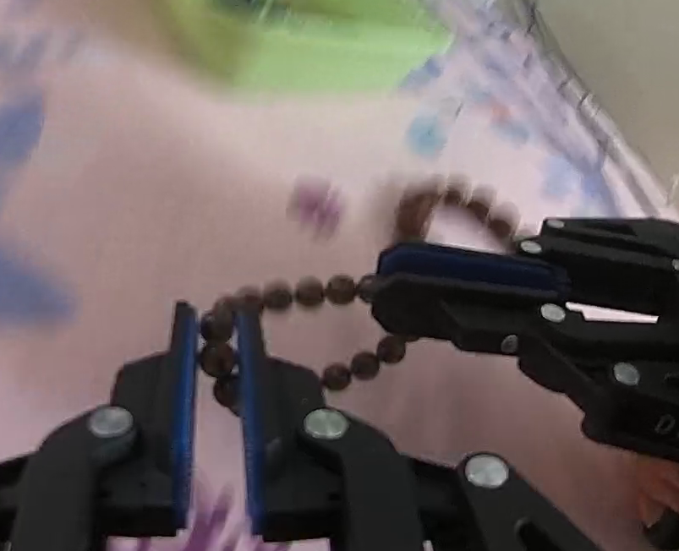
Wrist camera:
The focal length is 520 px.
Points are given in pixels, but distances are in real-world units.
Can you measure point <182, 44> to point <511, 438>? It's about 26.6 cm.
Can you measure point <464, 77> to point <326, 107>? It's about 17.2 cm.
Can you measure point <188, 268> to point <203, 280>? It's about 0.7 cm.
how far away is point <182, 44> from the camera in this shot Maybe 26.5 cm.
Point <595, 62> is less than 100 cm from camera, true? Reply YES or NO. YES
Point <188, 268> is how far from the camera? It's roughly 18.7 cm from the lens.
